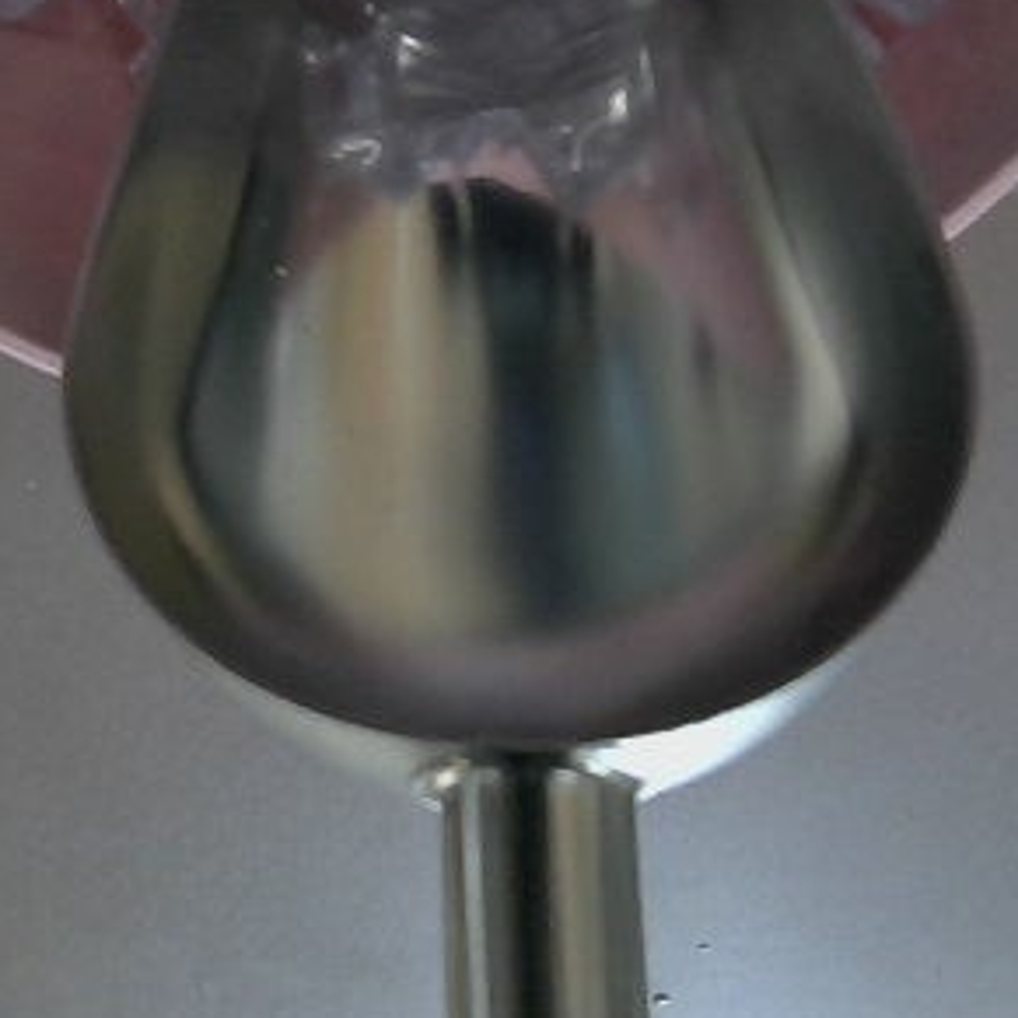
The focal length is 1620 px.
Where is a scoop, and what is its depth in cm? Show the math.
Position in the image: (522, 358)
Edge pixels: (68, 395), (827, 660)
Apparent size = sqrt((827 - 68)**2 + (660 - 395)**2) = 804 px
Physical size ~ 7.6 cm
Distance = focal length * physical size / apparent size = 1620 * 7.6 / 804 = 15.3 cm
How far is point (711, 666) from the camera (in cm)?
13.7
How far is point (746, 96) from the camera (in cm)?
16.0
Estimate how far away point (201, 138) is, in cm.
16.5
